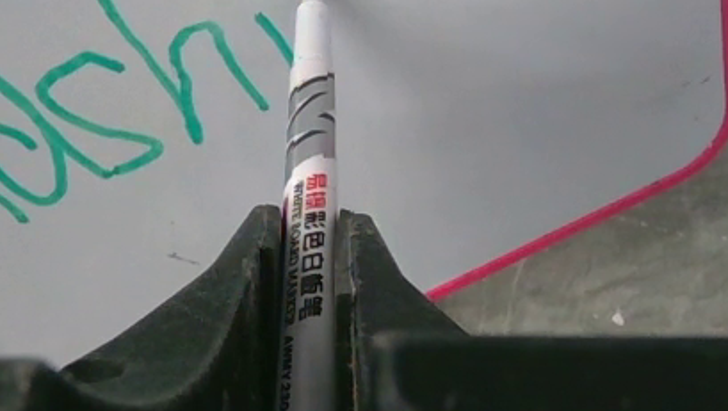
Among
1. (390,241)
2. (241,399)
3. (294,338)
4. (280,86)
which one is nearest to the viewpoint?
(241,399)

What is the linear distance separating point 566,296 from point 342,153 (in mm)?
129

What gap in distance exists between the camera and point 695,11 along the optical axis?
0.214 m

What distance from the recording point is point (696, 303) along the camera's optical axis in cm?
29.7

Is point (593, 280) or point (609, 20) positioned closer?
point (609, 20)

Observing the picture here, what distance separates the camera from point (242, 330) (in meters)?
0.093

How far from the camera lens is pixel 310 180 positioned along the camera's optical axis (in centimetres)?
14.1

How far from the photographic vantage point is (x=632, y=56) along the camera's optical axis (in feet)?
0.715

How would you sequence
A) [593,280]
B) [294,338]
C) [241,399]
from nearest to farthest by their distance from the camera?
[241,399]
[294,338]
[593,280]

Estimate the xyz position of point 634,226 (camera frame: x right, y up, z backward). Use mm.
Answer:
(104, -8, -301)

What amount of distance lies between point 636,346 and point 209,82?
16.7 cm

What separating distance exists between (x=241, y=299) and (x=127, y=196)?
0.124 metres

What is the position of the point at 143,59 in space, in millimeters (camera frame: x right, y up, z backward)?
(-53, 35, -183)

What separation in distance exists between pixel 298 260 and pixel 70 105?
0.316ft

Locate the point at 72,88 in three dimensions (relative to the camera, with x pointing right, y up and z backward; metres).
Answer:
(-0.072, 0.029, -0.186)

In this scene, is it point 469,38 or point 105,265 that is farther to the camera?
point 105,265

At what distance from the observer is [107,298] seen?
0.777 ft

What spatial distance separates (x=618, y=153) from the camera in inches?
9.61

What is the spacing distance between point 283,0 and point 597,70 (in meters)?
0.094

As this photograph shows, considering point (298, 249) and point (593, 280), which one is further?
point (593, 280)

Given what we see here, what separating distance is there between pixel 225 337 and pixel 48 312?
0.552 ft

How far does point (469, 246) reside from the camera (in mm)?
255

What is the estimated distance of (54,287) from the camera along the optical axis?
0.751 feet
